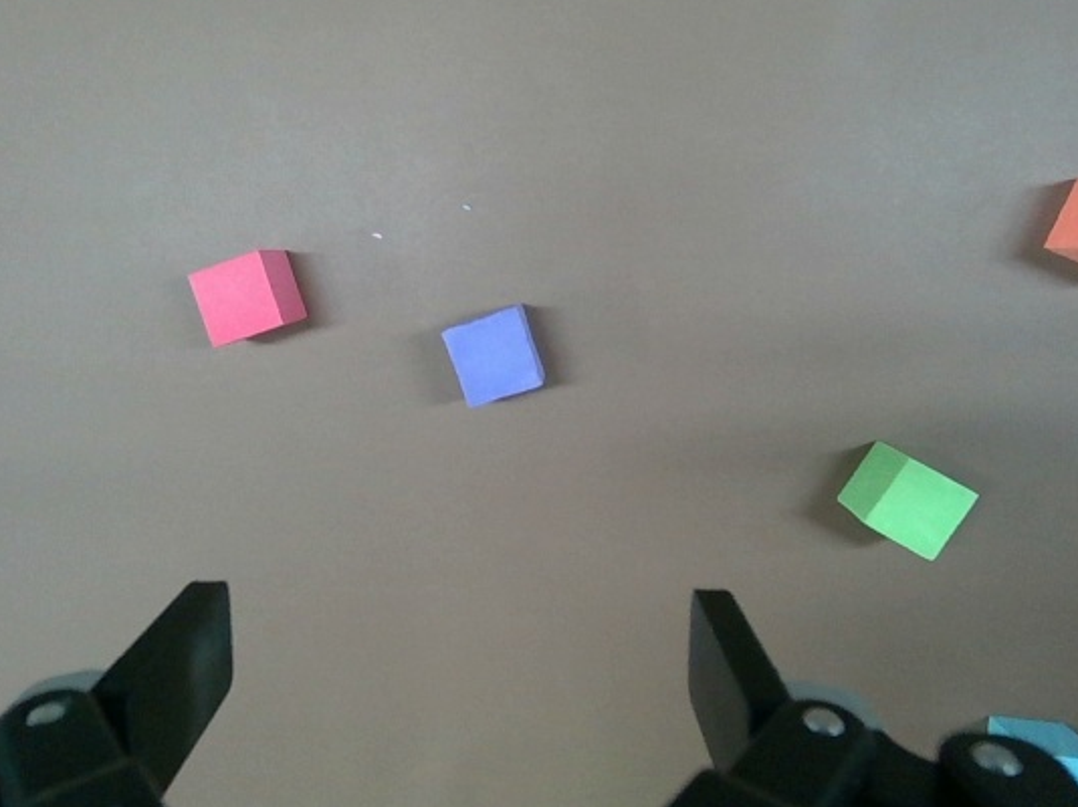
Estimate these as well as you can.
Does a 30 mm opening suffice to grasp the red block across its width? True or false? -> False.
